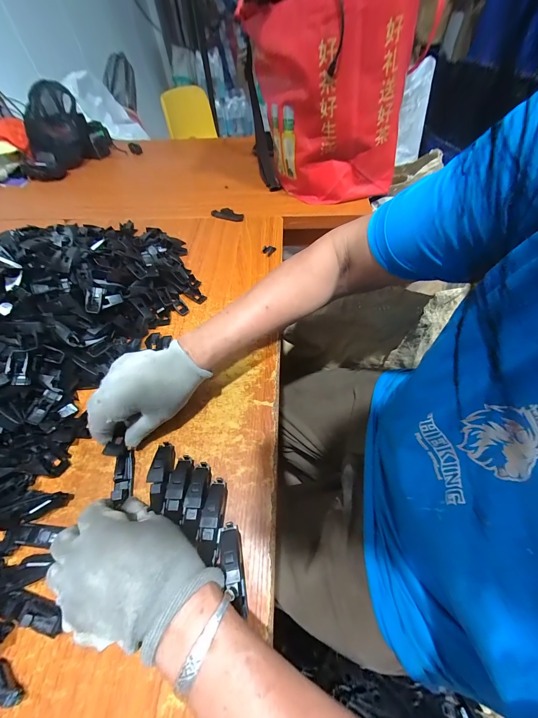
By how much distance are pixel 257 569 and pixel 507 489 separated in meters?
0.223

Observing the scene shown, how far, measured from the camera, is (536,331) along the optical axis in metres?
0.180

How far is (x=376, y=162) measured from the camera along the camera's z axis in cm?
58.1

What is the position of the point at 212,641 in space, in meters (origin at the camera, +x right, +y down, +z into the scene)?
(-0.039, 0.195, 0.185)

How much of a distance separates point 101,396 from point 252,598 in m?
0.240

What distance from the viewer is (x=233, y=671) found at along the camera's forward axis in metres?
0.178

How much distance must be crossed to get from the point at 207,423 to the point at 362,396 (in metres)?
0.268

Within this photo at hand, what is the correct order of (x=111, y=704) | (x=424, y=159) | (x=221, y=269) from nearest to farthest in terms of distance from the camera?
(x=111, y=704), (x=221, y=269), (x=424, y=159)

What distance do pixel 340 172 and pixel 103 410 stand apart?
2.127 ft

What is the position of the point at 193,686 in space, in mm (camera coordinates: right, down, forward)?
(-50, 218, 178)

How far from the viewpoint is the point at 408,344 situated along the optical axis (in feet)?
1.623

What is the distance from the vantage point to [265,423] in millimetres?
337

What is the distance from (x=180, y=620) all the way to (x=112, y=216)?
0.755 metres

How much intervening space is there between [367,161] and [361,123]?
0.236 ft

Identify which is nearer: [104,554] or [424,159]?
[104,554]

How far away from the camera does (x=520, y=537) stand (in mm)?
183

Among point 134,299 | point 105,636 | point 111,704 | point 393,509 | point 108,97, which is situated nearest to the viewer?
point 105,636

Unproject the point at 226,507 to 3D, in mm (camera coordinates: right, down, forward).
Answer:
(-45, 158, 286)

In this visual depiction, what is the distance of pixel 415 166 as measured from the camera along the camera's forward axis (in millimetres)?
811

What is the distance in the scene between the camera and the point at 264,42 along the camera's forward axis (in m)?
0.531

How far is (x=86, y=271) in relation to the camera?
15.15 inches

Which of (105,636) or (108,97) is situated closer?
(105,636)

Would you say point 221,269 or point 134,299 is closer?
point 134,299
